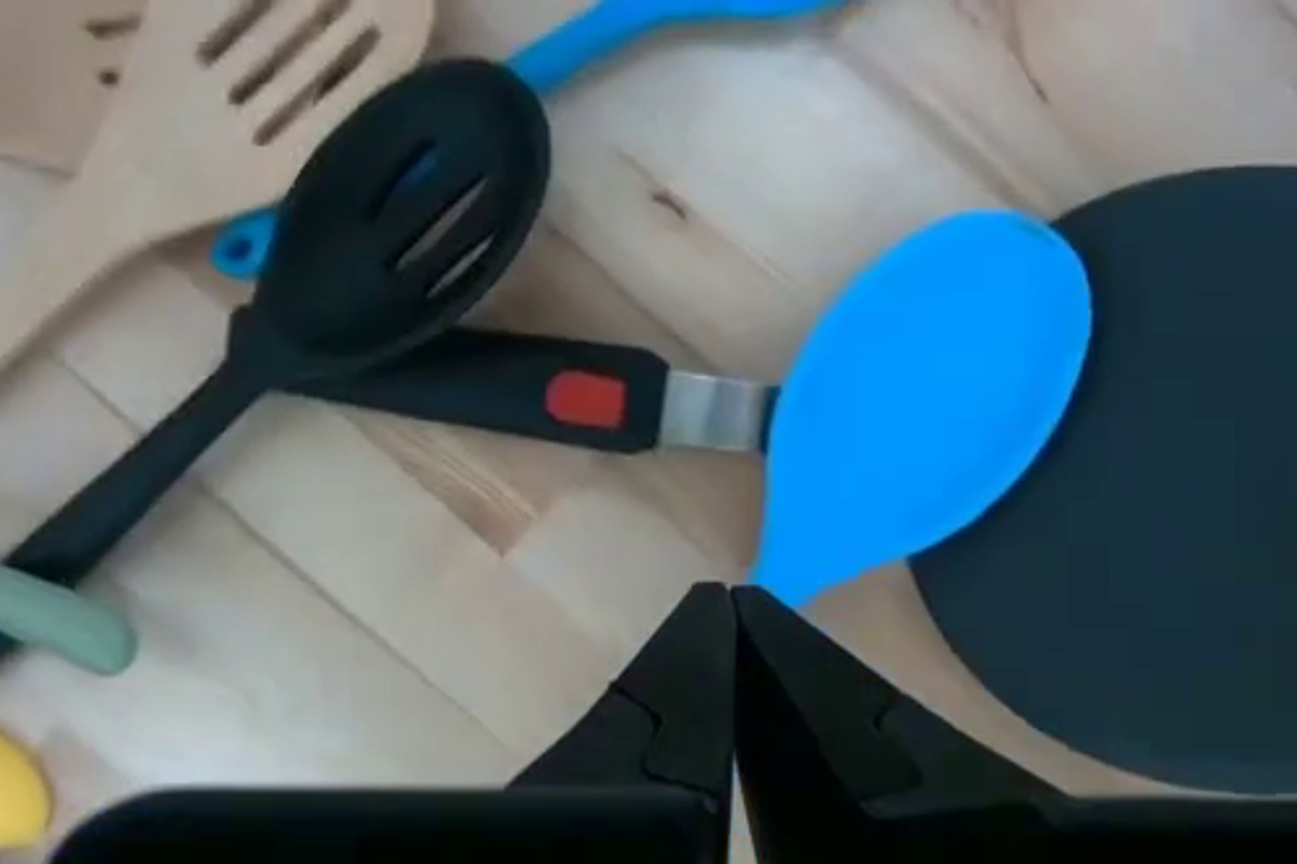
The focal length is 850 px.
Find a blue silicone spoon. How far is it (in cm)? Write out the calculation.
Position in the image: (938, 366)
Endpoints: (757, 560), (1069, 248)
Size in the image = √((1069 − 757)² + (560 − 248)²) = 441 px
Actual size ≈ 9.7 cm
Depth = focal length × actual size ÷ size in the image = 850 × 9.7 ÷ 441 = 18.7 cm
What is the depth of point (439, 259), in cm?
20.4
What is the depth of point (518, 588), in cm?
24.0
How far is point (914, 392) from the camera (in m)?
0.193
